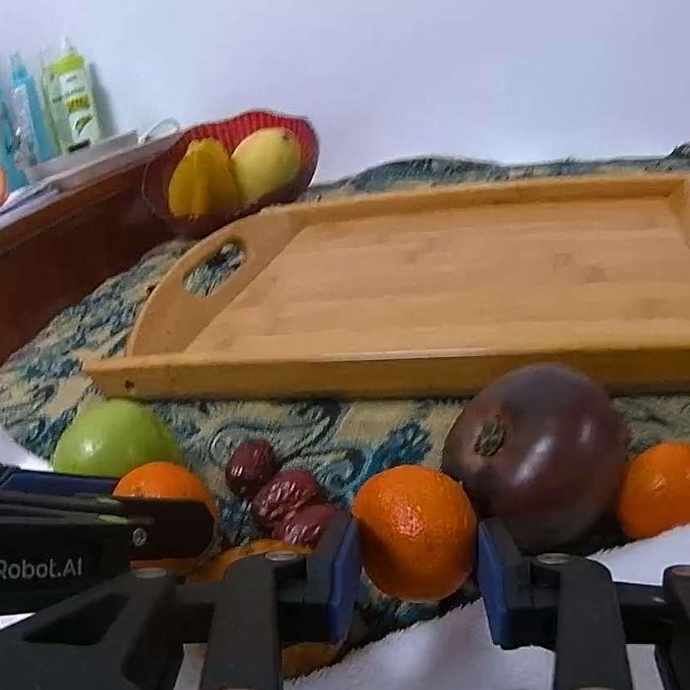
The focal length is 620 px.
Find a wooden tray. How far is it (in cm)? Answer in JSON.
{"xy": [410, 292], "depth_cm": 35.4}
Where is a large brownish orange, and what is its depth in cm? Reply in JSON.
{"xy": [415, 515], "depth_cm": 13.8}
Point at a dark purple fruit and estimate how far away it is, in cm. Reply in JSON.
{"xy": [538, 448], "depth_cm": 18.2}
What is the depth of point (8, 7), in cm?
78.1
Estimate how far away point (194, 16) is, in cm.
75.9
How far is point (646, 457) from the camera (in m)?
0.187
